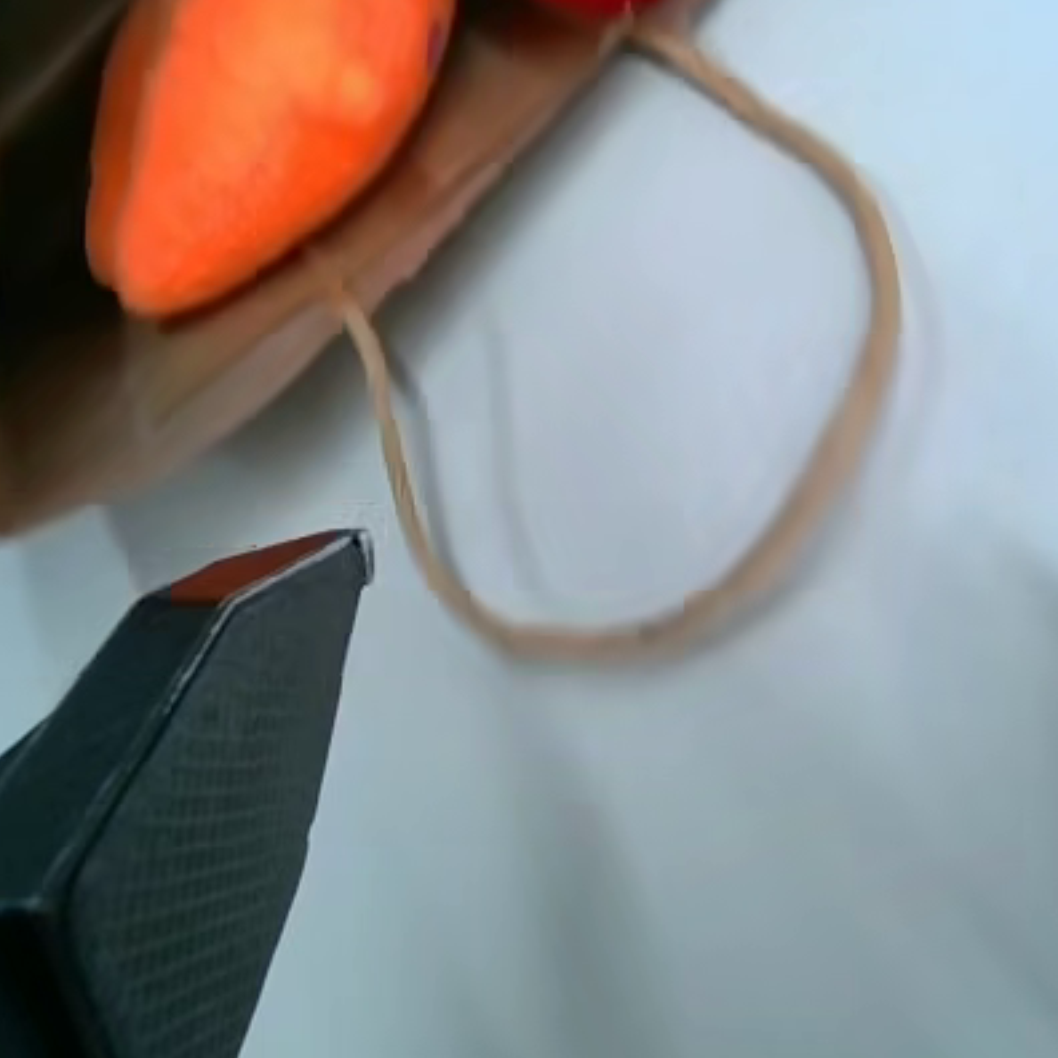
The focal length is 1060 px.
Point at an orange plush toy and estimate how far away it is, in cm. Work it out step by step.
Location: (289, 22)
Opposite edges: (131, 11), (403, 136)
Apparent span = sqrt((403 - 131)^2 + (136 - 11)^2) = 299 px
Real span: about 5.2 cm
Distance = focal length * real span / apparent span = 1060 * 5.2 / 299 = 18.4 cm
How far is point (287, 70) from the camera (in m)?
0.176
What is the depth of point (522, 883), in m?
0.141
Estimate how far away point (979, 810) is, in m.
0.113
